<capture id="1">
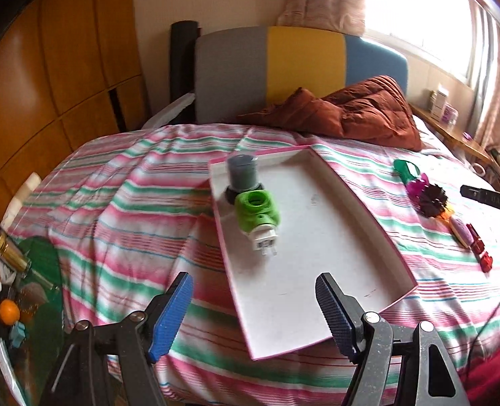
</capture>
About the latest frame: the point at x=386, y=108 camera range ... 48.3 cm
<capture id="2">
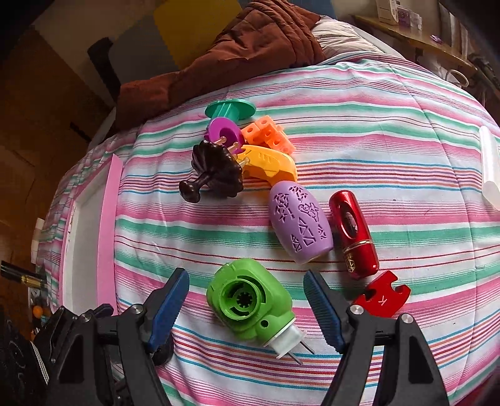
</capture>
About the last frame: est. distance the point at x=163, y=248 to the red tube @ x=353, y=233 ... 18.7 cm
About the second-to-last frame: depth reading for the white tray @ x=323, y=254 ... 22.7 cm
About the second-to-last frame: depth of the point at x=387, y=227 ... 25.7 cm
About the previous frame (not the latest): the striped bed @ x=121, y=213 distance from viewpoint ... 30.5 cm
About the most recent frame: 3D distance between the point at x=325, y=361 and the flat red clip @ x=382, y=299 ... 6.4 cm
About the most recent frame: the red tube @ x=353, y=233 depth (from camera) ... 12.5 cm
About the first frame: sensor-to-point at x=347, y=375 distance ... 12.6 cm
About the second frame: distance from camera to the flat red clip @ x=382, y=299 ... 10.3 cm
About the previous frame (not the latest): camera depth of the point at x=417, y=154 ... 44.8 cm
